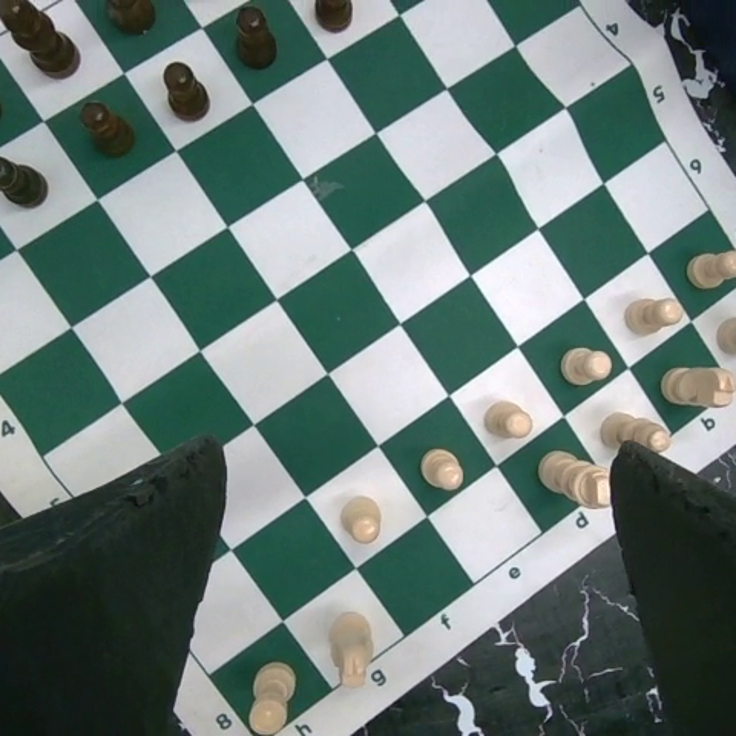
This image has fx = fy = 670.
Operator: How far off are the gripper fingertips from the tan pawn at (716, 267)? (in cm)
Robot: About 19.5 centimeters.
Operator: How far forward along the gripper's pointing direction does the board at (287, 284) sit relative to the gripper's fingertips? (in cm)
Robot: 12.2 centimeters along the approach axis.
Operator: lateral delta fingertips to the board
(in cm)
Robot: Best guess: 5.5 centimeters left.
